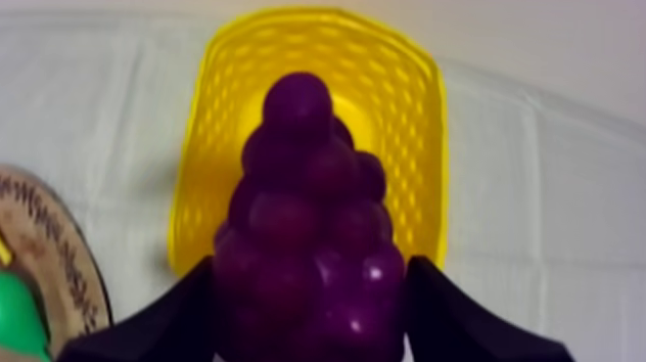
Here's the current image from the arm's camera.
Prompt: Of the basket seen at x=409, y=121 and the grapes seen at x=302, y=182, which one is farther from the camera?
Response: The basket.

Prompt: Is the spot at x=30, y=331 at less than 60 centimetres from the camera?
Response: Yes.

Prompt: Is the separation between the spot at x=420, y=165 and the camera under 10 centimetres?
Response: No.

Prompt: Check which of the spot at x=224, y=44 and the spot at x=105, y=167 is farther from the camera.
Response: The spot at x=105, y=167.

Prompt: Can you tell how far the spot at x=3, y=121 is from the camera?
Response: Around 31.1 centimetres.

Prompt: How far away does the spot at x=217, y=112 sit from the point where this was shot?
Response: Around 29.2 centimetres.

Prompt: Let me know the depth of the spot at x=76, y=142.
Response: Around 32.3 centimetres.

